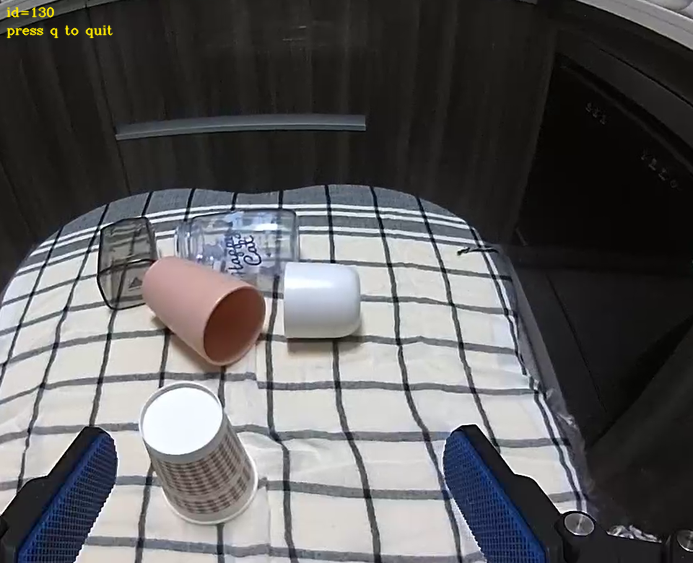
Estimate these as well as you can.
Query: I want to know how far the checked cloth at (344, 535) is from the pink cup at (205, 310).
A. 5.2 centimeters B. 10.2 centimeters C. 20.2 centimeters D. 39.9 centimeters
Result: C
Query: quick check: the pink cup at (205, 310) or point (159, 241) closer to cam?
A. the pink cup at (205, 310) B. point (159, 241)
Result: A
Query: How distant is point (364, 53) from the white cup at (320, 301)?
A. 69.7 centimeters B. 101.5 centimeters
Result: A
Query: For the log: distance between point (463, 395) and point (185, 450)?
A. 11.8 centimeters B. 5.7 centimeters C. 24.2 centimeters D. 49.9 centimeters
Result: C
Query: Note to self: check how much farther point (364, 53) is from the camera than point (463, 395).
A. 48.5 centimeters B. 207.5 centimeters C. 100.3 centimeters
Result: A
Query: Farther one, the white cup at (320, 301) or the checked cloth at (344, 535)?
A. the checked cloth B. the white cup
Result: B
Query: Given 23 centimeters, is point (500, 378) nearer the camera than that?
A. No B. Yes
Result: A
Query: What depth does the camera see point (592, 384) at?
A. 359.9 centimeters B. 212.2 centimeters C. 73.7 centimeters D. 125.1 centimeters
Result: C
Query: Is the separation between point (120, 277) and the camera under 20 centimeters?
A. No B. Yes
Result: A
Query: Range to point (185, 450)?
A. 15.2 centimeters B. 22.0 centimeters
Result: B
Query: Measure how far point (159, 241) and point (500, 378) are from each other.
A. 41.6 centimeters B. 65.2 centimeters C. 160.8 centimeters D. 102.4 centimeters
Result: A
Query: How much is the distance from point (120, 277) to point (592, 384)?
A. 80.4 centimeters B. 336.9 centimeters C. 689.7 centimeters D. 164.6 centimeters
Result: A
